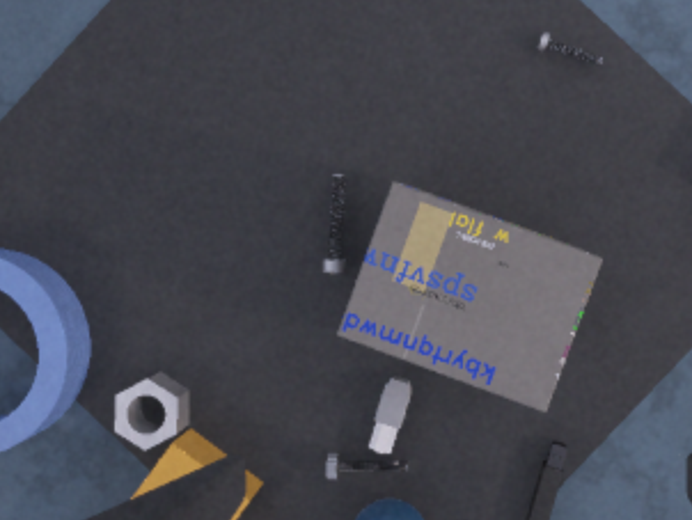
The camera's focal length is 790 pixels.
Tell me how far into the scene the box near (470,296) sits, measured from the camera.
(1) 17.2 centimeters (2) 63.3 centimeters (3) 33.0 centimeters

3

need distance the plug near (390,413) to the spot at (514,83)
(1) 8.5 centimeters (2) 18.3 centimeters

2

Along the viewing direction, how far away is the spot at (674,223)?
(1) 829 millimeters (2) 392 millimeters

2

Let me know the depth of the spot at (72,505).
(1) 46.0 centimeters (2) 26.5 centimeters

1

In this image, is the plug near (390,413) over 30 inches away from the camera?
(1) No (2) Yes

1

